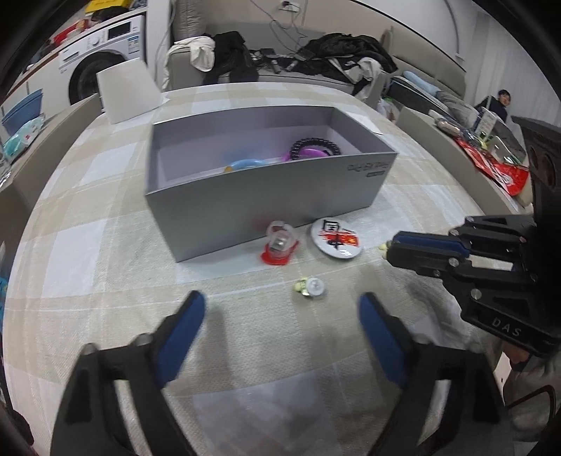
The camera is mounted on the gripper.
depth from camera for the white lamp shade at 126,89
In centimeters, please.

24.0 cm

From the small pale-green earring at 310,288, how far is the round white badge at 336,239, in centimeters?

4.6 cm

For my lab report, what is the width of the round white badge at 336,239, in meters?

0.042 m

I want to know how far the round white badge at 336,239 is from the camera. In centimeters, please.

15.8 cm

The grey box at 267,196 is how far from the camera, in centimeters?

12.7 cm

